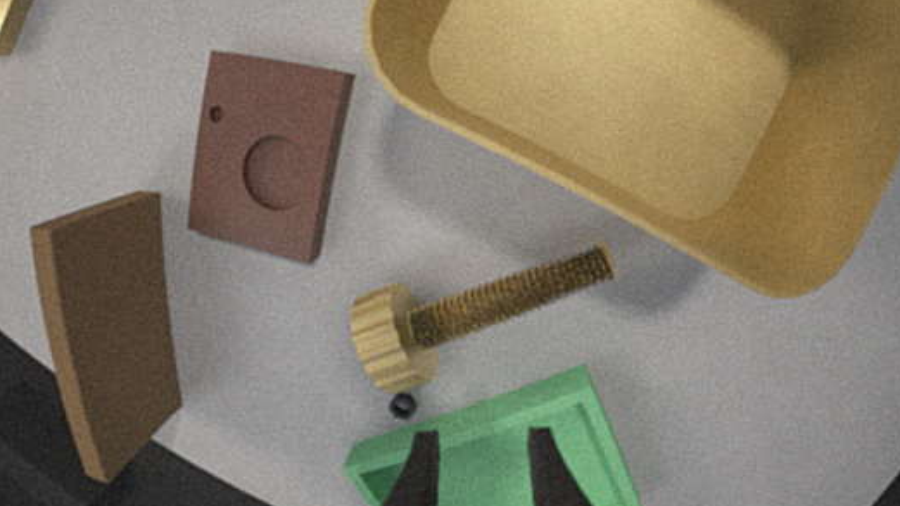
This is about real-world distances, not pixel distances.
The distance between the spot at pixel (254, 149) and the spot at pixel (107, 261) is 4 inches.
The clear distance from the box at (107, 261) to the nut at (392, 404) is 5 inches.
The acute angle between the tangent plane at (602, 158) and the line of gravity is 90 degrees.
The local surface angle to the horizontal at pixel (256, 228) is 0 degrees.
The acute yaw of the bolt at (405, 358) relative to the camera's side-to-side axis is 24 degrees.
